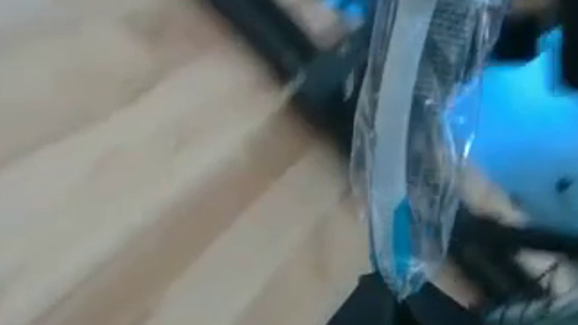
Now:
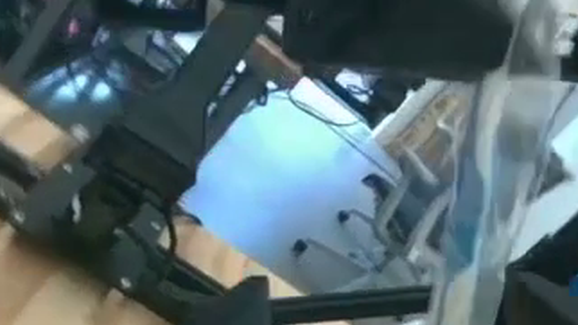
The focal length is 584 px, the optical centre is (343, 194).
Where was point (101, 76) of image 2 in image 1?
out of view
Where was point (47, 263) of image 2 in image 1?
[315, 132]
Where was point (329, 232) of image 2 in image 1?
[546, 196]
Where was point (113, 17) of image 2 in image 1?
moved
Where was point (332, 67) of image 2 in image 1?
moved
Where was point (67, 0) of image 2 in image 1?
out of view
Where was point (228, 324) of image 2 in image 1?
on the gripper
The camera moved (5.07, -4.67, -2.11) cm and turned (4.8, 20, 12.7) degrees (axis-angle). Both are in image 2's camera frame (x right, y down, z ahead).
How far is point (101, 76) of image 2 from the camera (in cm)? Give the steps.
In image 1: out of view, so can't triangulate
Depth ≈ 239.8 cm
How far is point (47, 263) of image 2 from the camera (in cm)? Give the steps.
In image 1: (315, 132)
Lens distortion: small
Without the rotation = (315, 132) rotated by (-4.8, -20, -12.7) degrees = (92, 210)
Parallax in y = 210 − 263 = -53 px
Pixels from centre = 210 − 194 = 16 px
Depth = (focal length × move down − pixels from centre × move ahead) ÷ parallax = (584 × (-4.67) − 16 × (-2.11)) ÷ (-53) = (-2727.28 − (-33.76)) ÷ (-53) = -2693.52 ÷ (-53) = 50.8 cm
